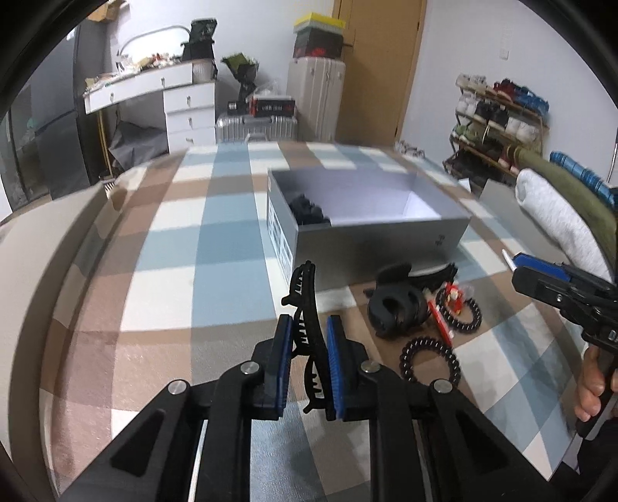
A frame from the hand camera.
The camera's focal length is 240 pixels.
[INFO] the point at 216,176 range from camera: 0.320 meters.
[INFO] shallower of the point at 501,218 and the point at 451,172: The point at 501,218.
[INFO] d(the point at 180,117, the point at 145,358): 1.574 meters.
[INFO] the point at 145,358 depth estimate: 0.125 meters.
